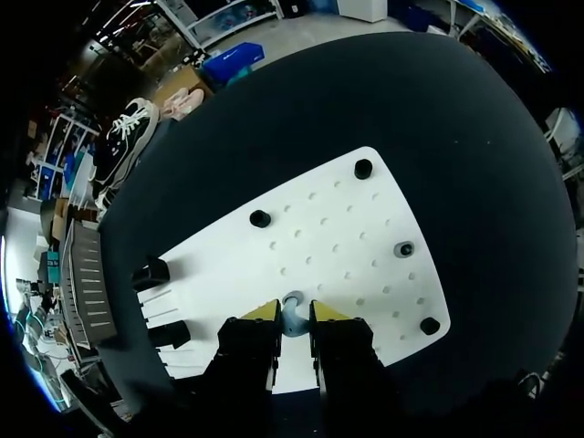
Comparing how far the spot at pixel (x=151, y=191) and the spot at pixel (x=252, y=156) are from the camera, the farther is the spot at pixel (x=151, y=191).
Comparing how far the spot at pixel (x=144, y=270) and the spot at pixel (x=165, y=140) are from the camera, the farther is the spot at pixel (x=165, y=140).
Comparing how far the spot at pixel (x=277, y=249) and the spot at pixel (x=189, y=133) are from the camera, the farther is the spot at pixel (x=189, y=133).
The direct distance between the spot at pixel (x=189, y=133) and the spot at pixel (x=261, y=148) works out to 117 millimetres.
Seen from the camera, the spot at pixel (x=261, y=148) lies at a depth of 160 millimetres.
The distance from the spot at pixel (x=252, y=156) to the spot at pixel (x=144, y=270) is 154 millimetres.
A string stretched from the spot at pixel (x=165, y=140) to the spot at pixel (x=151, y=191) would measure 76 millimetres.
